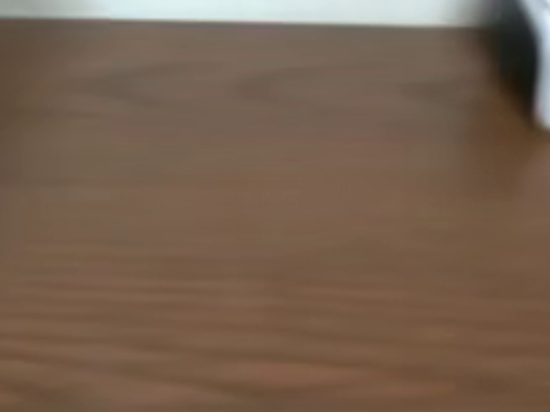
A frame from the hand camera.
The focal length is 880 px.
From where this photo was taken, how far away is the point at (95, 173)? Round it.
44cm.
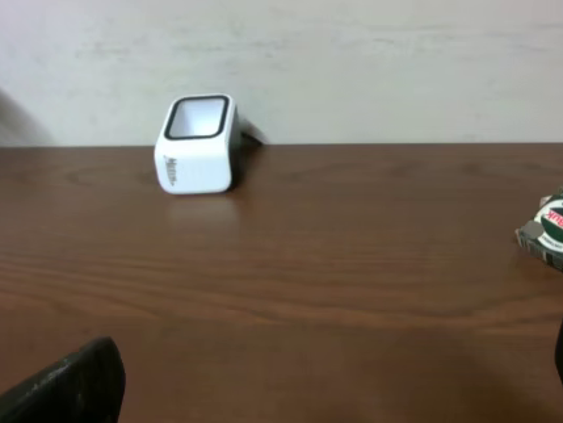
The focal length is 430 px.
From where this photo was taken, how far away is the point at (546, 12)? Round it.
45cm.
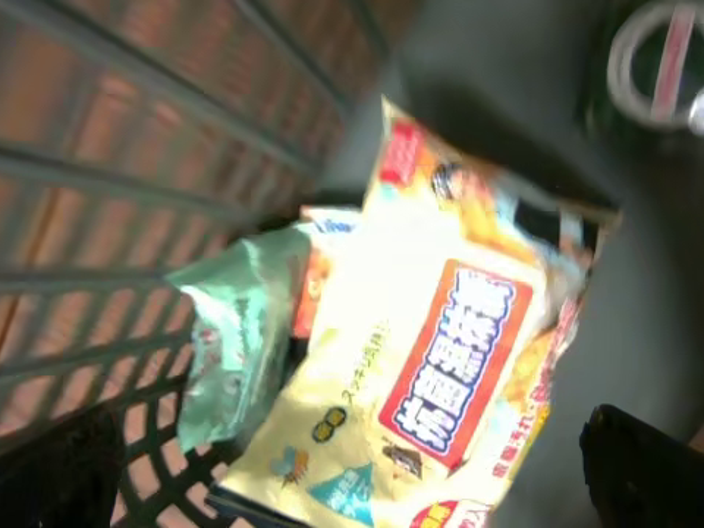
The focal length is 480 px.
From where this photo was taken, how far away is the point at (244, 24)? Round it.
16cm.
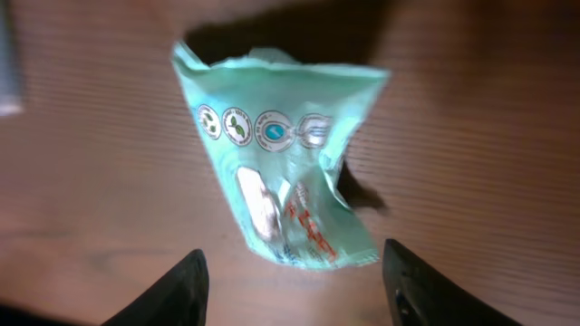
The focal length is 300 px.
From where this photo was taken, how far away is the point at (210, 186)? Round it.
18cm.
